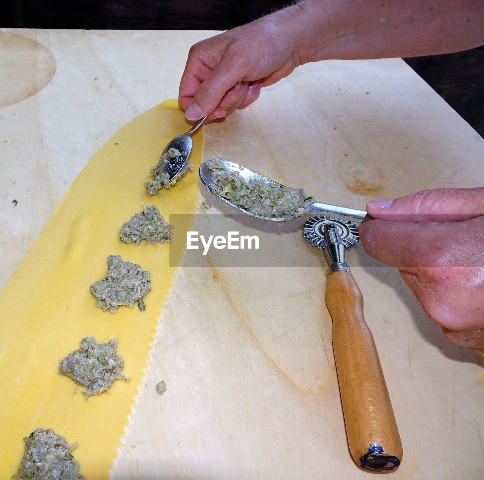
The distance between the lens and the second metal spoon at x=253, y=174 is 393 mm.
